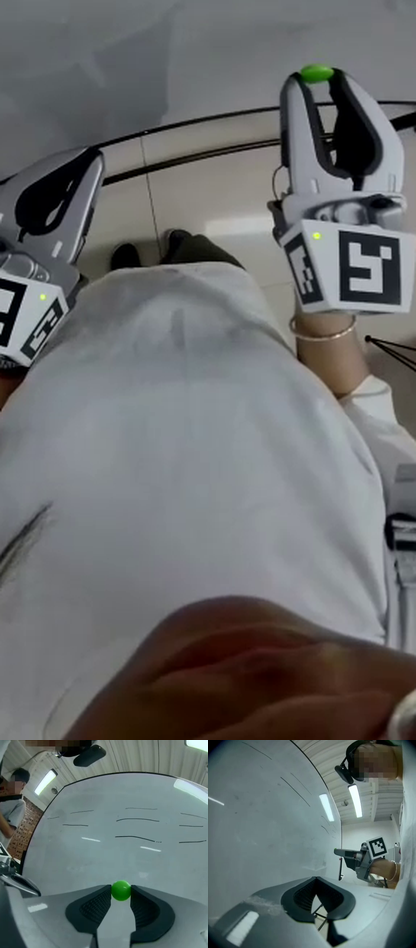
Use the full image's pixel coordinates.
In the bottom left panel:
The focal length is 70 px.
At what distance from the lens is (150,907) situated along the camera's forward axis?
0.162ft

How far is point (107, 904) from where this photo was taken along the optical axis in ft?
0.29

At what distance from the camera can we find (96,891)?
3.19 inches

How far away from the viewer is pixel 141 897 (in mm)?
65

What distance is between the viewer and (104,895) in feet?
0.28

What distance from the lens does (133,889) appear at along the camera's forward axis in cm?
8.5

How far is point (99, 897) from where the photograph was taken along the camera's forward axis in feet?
0.25

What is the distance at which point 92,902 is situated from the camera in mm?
65

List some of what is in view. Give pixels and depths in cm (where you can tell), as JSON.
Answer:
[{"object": "green magnet", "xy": [121, 890], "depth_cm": 9.2}, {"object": "whiteboard", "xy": [160, 862]}]
